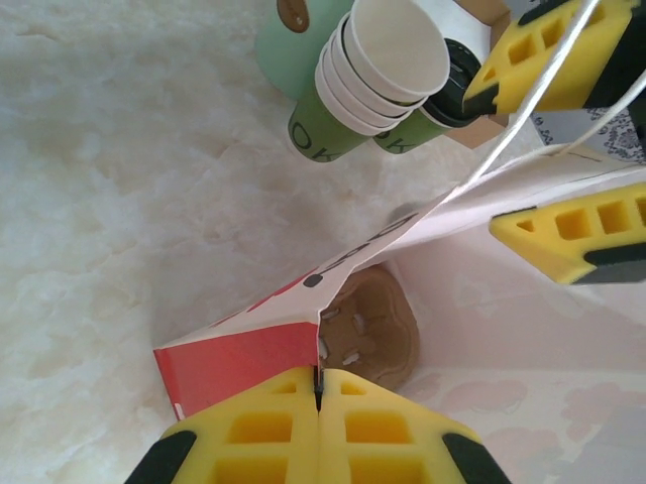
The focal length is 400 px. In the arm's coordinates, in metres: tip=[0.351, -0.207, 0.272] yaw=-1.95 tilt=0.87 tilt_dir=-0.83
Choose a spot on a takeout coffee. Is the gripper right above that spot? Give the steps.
Takeout coffee: at (416, 130)
Spot straight below the gripper: (175, 375)
Gap right in the picture ~ 0.197 m
Gap up in the picture ~ 0.235 m
Picture right, in the arm's axes = (cos(yaw), sin(yaw)) = (cos(-1.95), sin(-1.95)) = (-0.370, -0.929)
Picture up, in the arm's axes = (-sin(yaw), cos(yaw)) = (0.929, -0.370)
Move = gap right * picture right + gap up * picture up = 0.197 * (-0.370, -0.929) + 0.235 * (0.929, -0.370) = (0.145, -0.270) m
Target = tip + move = (0.351, -0.207) + (0.145, -0.270) = (0.496, -0.477) m
Distance to move = sqrt(0.145**2 + (-0.270)**2) = 0.306 m
Lined up (within 0.02 m)? 0.306 >= 0.02, so no
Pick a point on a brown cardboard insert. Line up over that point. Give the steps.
Brown cardboard insert: at (372, 327)
Spot straight below the gripper: (175, 375)
Gap right in the picture ~ 0.174 m
Gap up in the picture ~ 0.045 m
Picture right, in the arm's axes = (cos(yaw), sin(yaw)) = (cos(-1.95), sin(-1.95)) = (-0.370, -0.929)
Picture up, in the arm's axes = (-sin(yaw), cos(yaw)) = (0.929, -0.370)
Move = gap right * picture right + gap up * picture up = 0.174 * (-0.370, -0.929) + 0.045 * (0.929, -0.370) = (-0.023, -0.178) m
Target = tip + move = (0.351, -0.207) + (-0.023, -0.178) = (0.328, -0.385) m
Distance to move = sqrt((-0.023)**2 + (-0.178)**2) = 0.179 m
Lined up already (within 0.02 m)? 0.179 >= 0.02, so no
